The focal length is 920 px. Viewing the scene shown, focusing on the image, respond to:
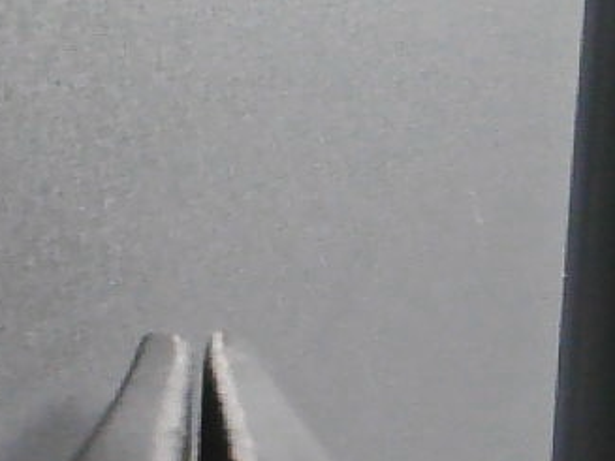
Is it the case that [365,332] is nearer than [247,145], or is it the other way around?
[247,145]

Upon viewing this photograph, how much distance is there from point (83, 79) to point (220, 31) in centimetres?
3.1

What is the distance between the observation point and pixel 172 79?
0.150 m

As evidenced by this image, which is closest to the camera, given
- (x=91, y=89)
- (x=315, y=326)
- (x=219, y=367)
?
(x=219, y=367)

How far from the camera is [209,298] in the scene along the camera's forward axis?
0.166 m

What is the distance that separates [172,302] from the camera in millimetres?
159

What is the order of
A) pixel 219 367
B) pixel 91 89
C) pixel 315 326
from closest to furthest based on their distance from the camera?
1. pixel 219 367
2. pixel 91 89
3. pixel 315 326

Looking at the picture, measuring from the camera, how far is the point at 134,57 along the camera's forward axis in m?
0.143

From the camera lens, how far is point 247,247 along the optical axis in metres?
0.172

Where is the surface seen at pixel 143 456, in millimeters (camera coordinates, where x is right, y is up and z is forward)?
(-15, -20, 84)

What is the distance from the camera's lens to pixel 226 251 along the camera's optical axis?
0.549 feet

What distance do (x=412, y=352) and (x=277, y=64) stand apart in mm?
87

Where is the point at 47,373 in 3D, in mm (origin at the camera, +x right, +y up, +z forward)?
(-40, -22, 142)

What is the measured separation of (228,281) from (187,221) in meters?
0.017

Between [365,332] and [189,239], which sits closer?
[189,239]

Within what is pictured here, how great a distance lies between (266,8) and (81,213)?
52 mm

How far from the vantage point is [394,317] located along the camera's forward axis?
8.60 inches

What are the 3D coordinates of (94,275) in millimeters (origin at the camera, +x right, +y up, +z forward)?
(-34, -7, 145)

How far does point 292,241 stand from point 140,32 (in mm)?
57

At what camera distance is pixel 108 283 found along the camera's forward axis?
14.7cm

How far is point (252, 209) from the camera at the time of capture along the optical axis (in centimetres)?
17.1

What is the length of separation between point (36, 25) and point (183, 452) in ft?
0.223
